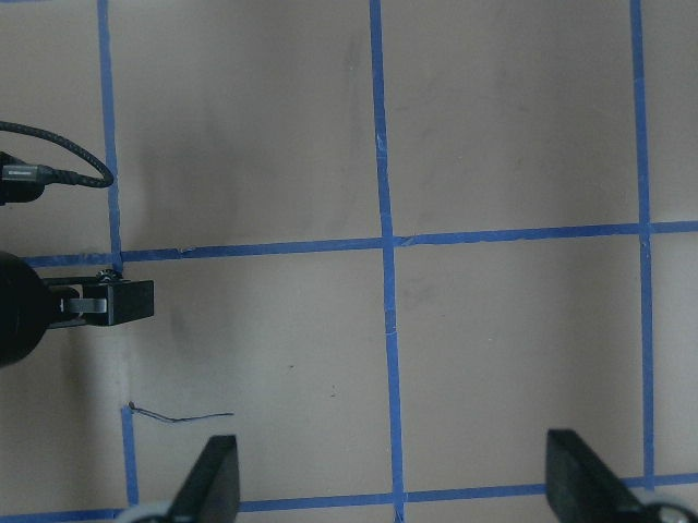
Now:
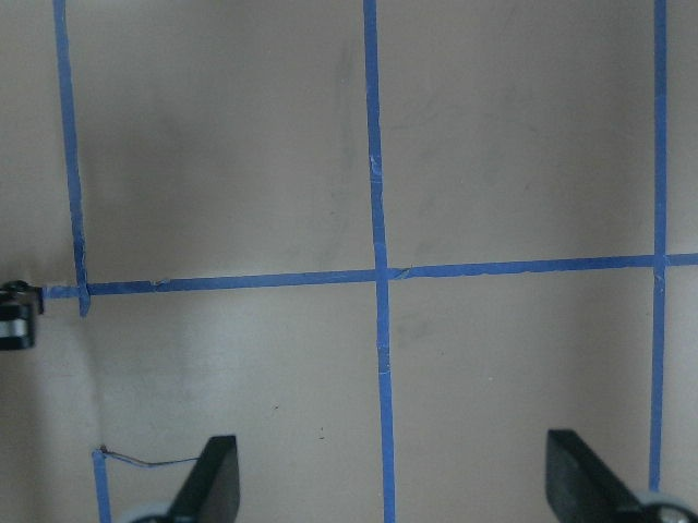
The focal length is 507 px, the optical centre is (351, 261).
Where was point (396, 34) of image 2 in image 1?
[398, 27]
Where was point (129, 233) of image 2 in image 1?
[159, 205]
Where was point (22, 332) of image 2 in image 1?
moved
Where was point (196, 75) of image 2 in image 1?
[221, 65]
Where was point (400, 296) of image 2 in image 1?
[405, 262]
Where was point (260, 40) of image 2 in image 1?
[277, 34]
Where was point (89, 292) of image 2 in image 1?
[122, 259]
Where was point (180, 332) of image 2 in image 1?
[204, 296]
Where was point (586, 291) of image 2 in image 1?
[576, 257]
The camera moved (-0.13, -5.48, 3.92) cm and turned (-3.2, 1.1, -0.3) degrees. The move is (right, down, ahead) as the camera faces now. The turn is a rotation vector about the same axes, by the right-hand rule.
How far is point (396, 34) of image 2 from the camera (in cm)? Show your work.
Same point in image 1: (398, 27)
Lens distortion: small
With the camera's turn undone = (398, 27) rotated by (3.2, -1.1, 0.3) degrees = (391, -8)
Disparity in y = -8 − 34 = -42 px
Pixels from centre = -8 − 261 = -269 px
Depth = (focal length × move down − pixels from centre × move ahead) ÷ disparity = (507 × (-5.48) − (-269) × 3.92) ÷ (-42) = (-2778.36 − (-1054.48)) ÷ (-42) = -1723.88 ÷ (-42) = 41.0 cm
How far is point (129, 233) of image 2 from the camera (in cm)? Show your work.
Same point in image 1: (159, 205)
Lens distortion: small
With the camera's turn undone = (159, 205) rotated by (3.2, -1.1, 0.3) degrees = (147, 175)
Disparity in y = 175 − 233 = -58 px
Pixels from centre = 175 − 261 = -86 px
Depth = (focal length × move down − pixels from centre × move ahead) ÷ disparity = (507 × (-5.48) − (-86) × 3.92) ÷ (-58) = (-2778.36 − (-337.12)) ÷ (-58) = -2441.24 ÷ (-58) = 42.1 cm
